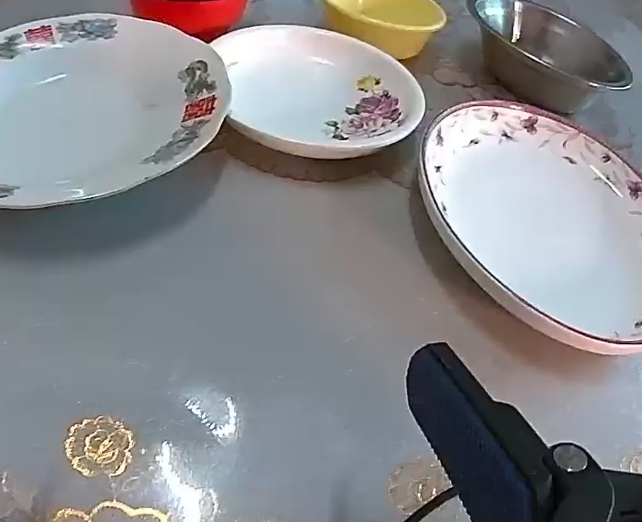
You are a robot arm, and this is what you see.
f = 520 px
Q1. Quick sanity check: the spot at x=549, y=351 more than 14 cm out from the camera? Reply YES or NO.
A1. YES.

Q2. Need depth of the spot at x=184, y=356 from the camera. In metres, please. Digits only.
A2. 0.211

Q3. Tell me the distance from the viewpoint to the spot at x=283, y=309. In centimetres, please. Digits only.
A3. 23.8

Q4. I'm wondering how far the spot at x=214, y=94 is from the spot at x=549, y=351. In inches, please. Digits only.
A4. 9.1

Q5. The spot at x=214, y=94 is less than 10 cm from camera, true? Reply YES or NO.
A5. NO.

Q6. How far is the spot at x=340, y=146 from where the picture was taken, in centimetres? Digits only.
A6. 28.4

